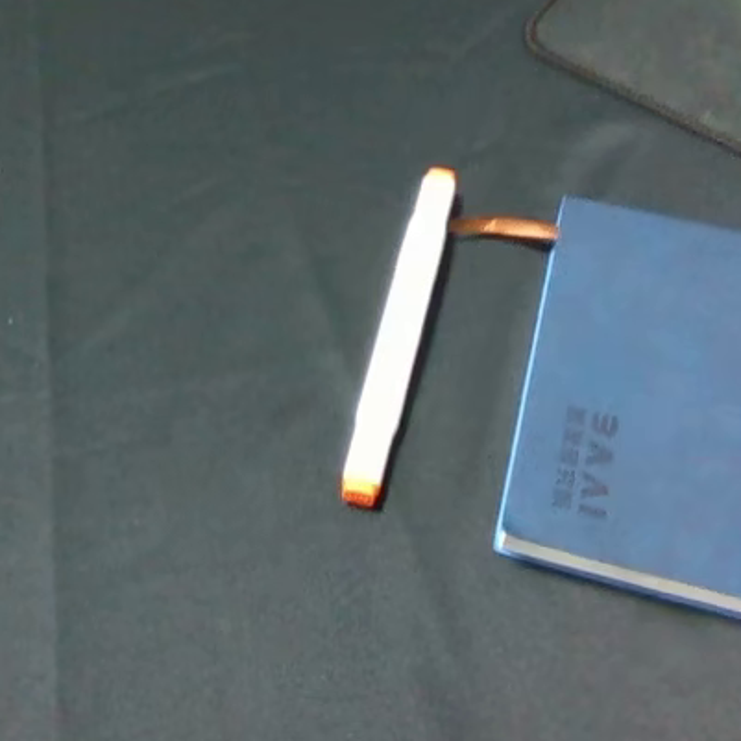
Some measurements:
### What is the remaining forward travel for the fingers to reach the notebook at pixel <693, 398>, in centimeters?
25.7 cm

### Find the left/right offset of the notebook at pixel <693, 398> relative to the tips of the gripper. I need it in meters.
right 0.146 m

